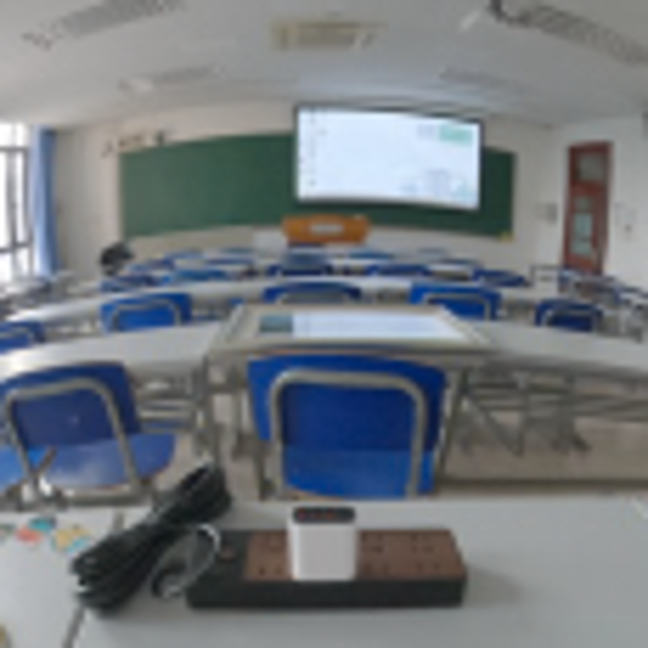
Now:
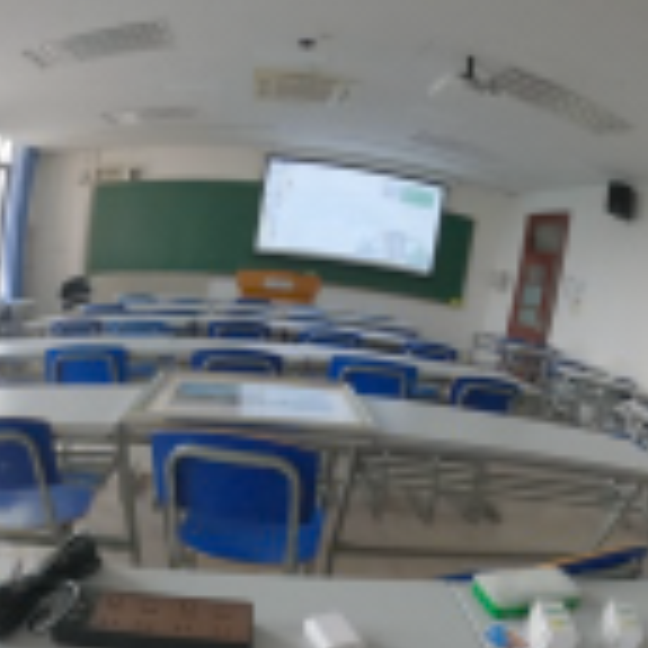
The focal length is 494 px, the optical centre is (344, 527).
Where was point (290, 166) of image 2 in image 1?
[320, 114]
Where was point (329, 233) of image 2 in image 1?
[370, 176]
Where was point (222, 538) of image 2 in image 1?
[328, 476]
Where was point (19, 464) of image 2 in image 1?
[92, 416]
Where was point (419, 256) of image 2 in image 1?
[464, 192]
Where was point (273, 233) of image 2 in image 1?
[312, 182]
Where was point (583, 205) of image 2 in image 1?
[623, 135]
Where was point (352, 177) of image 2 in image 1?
[385, 119]
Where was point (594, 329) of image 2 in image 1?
out of view
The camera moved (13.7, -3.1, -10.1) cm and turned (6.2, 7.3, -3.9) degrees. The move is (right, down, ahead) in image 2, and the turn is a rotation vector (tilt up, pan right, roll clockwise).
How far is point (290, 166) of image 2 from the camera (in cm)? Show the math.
Match in image 1: (320, 114)
Lens distortion: too large to triangulate
Depth ≈ 534.8 cm
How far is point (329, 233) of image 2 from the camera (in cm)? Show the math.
Match in image 1: (370, 176)
Lens distortion: too large to triangulate
Depth ≈ 598.0 cm
